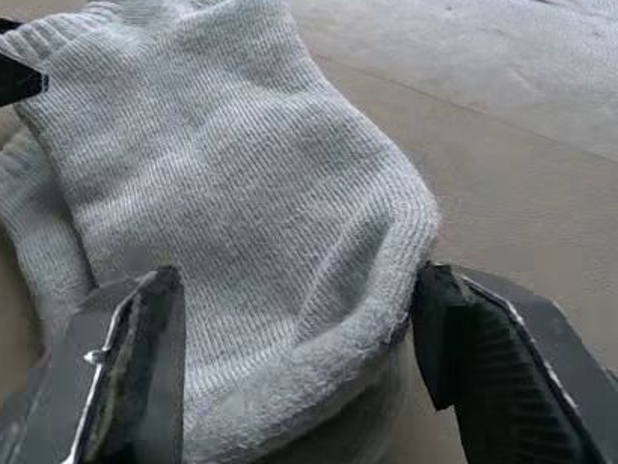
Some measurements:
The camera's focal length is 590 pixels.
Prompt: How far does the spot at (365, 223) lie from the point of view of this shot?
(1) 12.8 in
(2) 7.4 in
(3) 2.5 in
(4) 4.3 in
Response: 4

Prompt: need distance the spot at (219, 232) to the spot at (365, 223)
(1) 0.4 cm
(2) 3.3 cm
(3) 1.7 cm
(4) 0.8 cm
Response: 2

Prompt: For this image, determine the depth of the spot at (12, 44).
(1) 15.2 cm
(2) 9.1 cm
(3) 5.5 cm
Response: 1

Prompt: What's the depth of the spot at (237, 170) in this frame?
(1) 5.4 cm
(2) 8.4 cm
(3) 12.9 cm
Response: 3

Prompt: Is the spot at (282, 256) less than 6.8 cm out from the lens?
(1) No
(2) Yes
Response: 1

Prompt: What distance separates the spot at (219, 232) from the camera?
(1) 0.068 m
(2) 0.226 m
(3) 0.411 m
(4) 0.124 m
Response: 4

